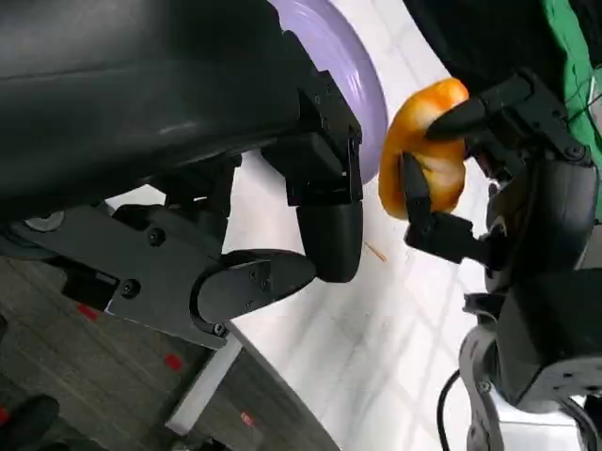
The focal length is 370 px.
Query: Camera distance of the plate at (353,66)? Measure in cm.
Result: 40.7 centimeters
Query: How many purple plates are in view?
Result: There is one purple plate.
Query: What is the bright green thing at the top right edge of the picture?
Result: Green cloth
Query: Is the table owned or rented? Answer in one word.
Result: Unknown
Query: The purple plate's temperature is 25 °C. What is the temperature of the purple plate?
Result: The purple plate is at 25 °C.
